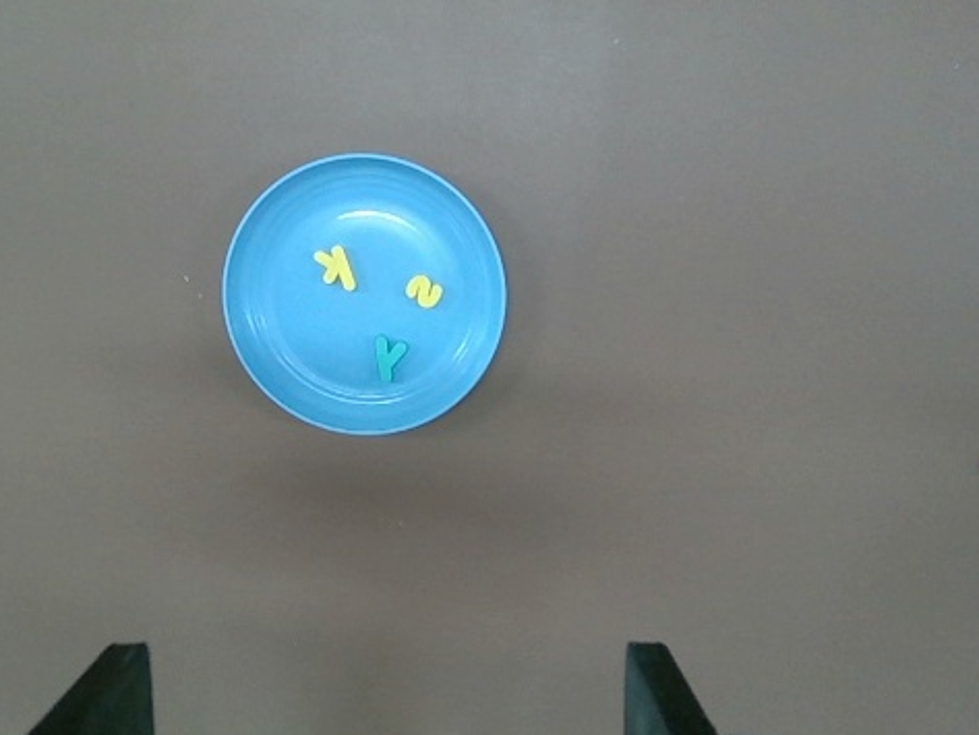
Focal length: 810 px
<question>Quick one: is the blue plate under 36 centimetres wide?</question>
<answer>yes</answer>
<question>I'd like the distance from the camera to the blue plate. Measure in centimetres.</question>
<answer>approximately 57.8 centimetres</answer>
